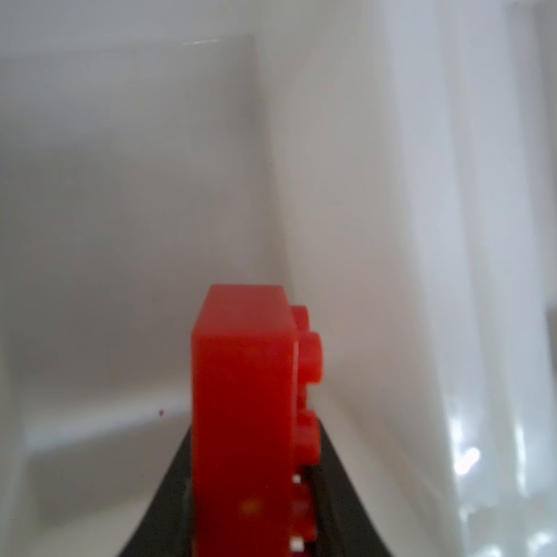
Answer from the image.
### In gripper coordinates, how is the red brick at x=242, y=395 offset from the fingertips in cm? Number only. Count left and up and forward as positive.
0.3, 3.6, -1.7

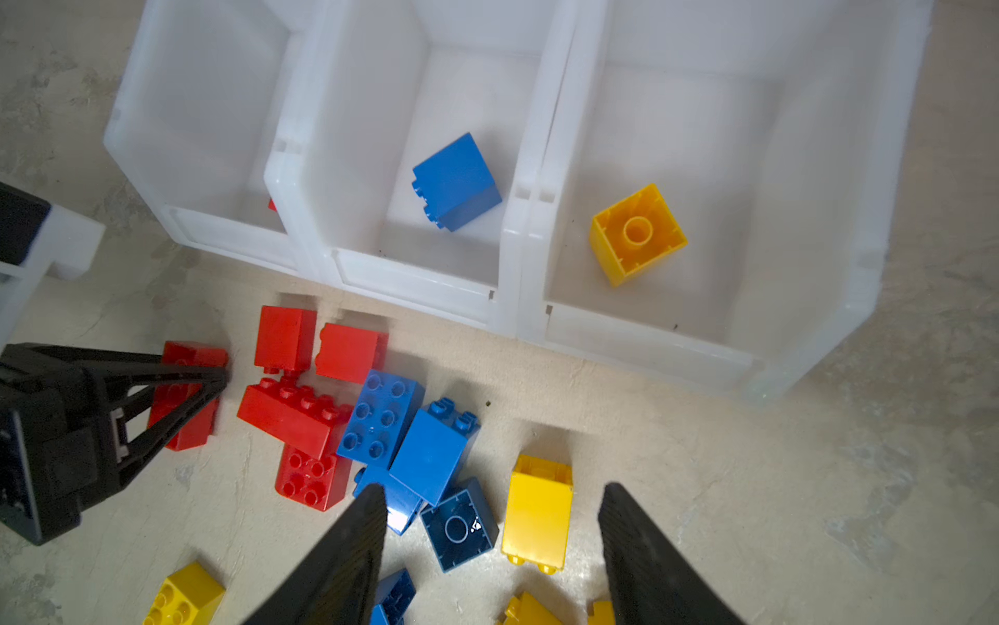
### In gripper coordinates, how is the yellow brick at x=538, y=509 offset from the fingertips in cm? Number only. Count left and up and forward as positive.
-2.4, -7.7, 5.3

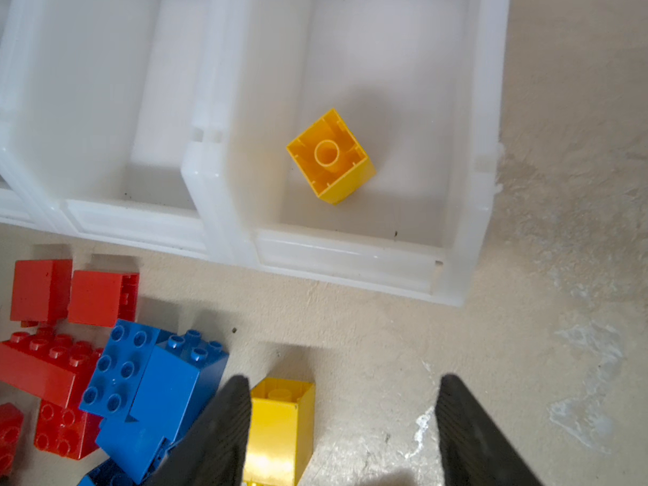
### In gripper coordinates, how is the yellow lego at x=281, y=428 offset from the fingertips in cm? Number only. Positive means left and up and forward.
3.1, -9.6, 5.4

